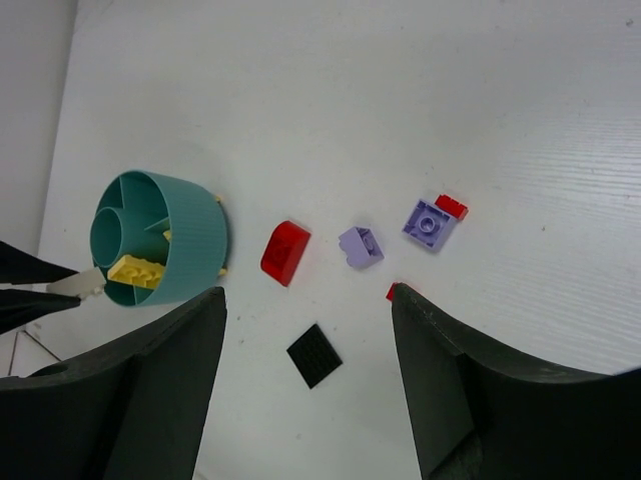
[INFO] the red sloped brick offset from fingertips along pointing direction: 6.7 in
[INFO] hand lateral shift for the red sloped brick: 1.2 in to the left
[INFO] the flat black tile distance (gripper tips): 10.4 in
